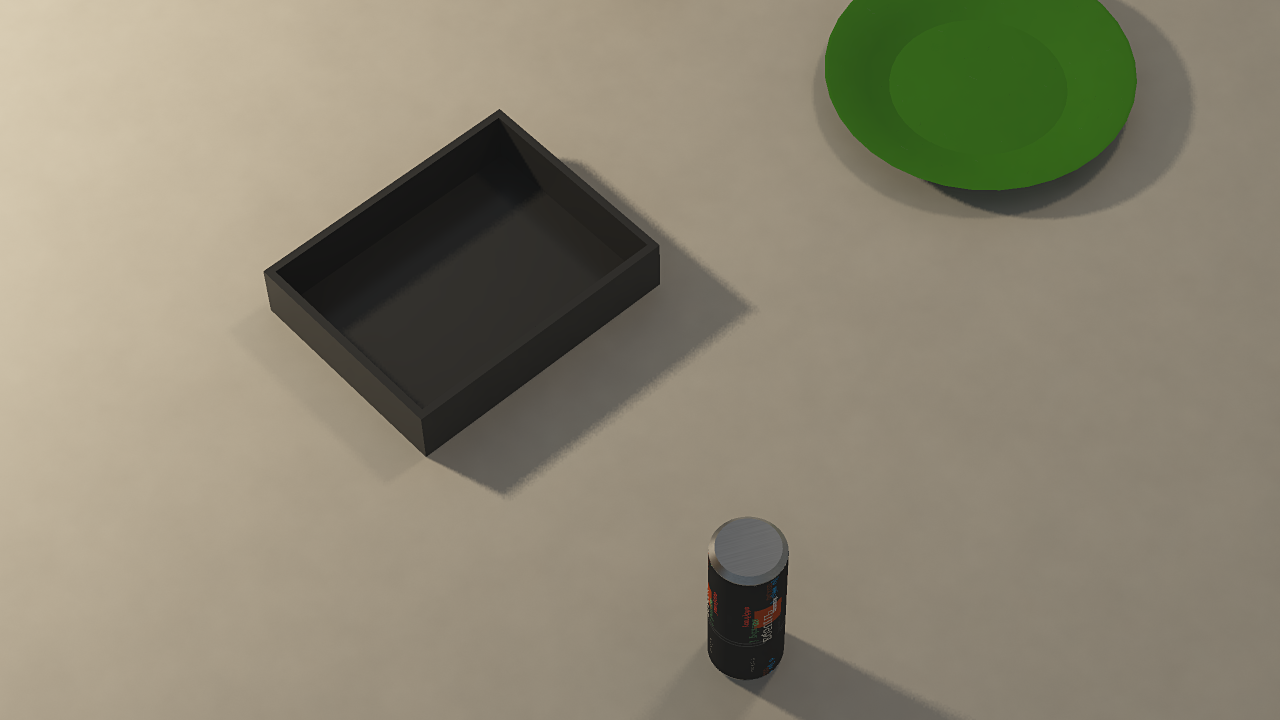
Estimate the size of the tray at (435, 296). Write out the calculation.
Actual span ≈ 23.9 cm
Edge pixels: (335, 370), (587, 184)
Apparent span = √((587 - 335)² + (370 - 184)²) = 313 px
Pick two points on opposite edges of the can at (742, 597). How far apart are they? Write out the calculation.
Actual span ≈ 5.2 cm
Edge pixels: (708, 597), (786, 599)
Apparent span = √((786 - 708)² + (599 - 597)²) = 78 px
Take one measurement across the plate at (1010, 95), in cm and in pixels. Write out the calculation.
Actual span ≈ 23.9 cm
Edge pixels: (829, 95), (1134, 95)
Apparent span = 1134 - 829 = 305 px
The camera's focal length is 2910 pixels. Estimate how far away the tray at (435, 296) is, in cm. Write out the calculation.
Distance = focal length × actual span / apparent span = 2910 × 23.9 / 313 = 222.2 cm
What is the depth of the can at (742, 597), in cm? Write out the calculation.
Distance = focal length × actual span / apparent span = 2910 × 5.2 / 78 = 194.0 cm
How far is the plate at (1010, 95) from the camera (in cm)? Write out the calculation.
Distance = focal length × actual span / apparent span = 2910 × 23.9 / 305 = 228.0 cm
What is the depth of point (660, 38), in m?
2.35
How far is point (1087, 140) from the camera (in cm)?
226.0
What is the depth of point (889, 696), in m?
2.00
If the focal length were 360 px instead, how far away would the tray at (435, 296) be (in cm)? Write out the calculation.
Distance = focal length × actual span / apparent span = 360 × 23.9 / 313 = 27.5 cm
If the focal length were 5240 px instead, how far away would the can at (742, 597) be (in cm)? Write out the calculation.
Distance = focal length × actual span / apparent span = 5240 × 5.2 / 78 = 349.3 cm
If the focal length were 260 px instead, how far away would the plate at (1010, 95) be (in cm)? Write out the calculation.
Distance = focal length × actual span / apparent span = 260 × 23.9 / 305 = 20.4 cm
